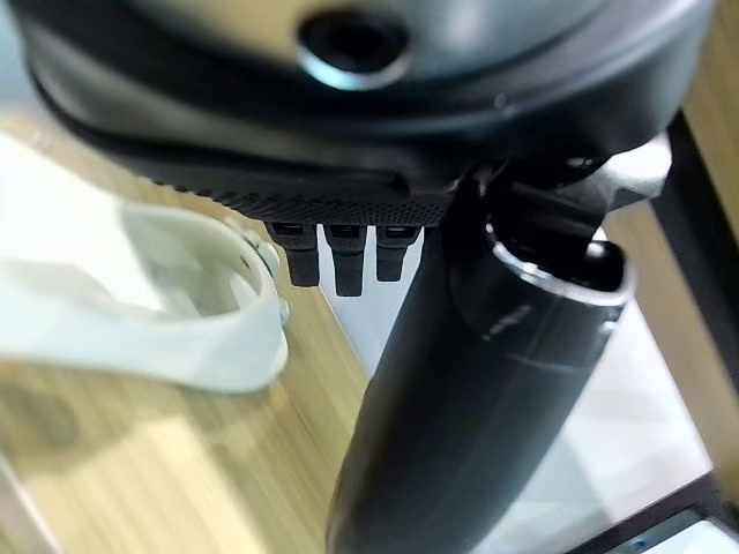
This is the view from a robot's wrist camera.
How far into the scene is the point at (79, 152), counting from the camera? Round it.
21 cm
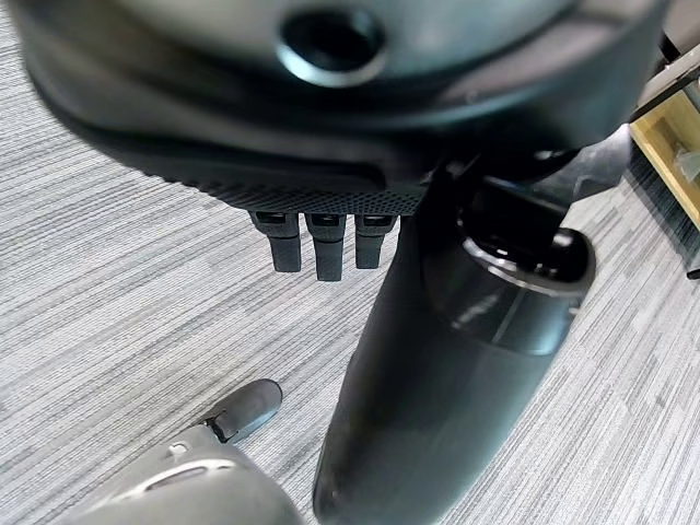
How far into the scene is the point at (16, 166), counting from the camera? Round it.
52 cm
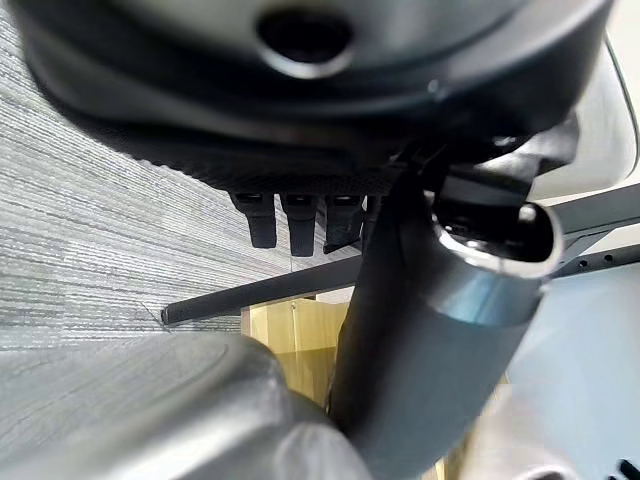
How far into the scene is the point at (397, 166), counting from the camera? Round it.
7 cm
